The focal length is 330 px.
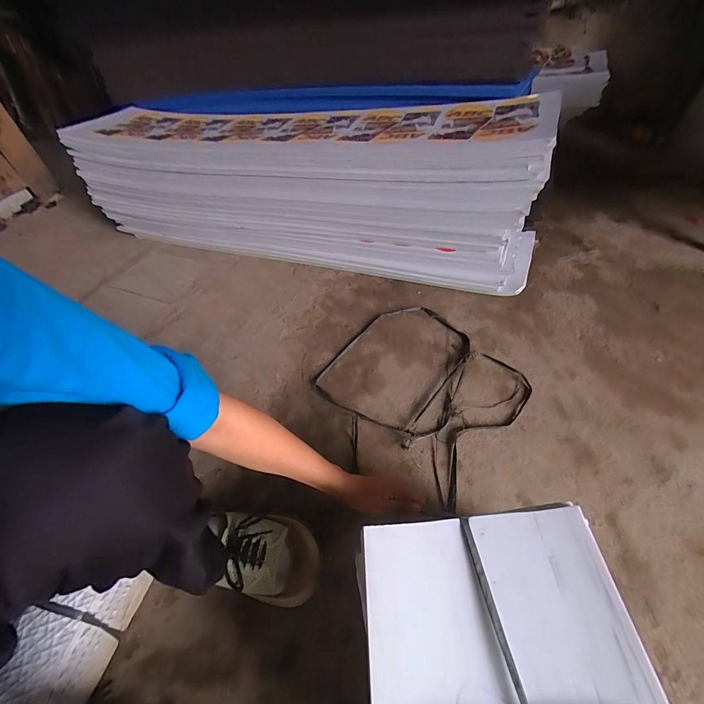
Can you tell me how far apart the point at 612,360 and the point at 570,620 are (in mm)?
566

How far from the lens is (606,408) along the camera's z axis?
0.602 metres

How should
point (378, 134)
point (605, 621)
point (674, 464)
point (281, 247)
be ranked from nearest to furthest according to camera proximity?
point (605, 621) < point (674, 464) < point (378, 134) < point (281, 247)

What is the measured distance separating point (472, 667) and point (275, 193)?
938 millimetres

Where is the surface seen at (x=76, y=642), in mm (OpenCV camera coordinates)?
(-332, 348, 396)

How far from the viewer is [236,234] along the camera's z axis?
3.308 feet

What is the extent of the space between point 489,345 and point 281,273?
1.973 feet

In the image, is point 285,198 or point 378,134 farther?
point 285,198

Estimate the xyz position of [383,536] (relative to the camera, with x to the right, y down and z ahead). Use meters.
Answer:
(0.031, 0.185, 0.330)

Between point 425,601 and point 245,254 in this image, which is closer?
point 425,601

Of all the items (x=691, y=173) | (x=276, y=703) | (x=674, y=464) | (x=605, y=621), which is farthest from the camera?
(x=691, y=173)

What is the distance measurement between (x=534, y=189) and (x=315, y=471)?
0.647 meters

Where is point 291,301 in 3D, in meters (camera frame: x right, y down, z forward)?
(-0.168, -0.141, 0.902)

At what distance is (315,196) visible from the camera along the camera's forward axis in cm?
81.1

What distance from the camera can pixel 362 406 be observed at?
2.159ft

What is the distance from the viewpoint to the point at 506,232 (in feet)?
2.324

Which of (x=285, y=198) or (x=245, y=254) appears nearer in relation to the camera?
(x=285, y=198)

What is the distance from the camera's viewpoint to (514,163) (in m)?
0.601

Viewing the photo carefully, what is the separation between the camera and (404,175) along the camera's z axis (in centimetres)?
69.5

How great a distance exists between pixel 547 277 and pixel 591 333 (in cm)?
19.9

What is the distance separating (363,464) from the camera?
58.3cm

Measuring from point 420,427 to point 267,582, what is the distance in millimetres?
341

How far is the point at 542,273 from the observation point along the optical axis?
0.858m
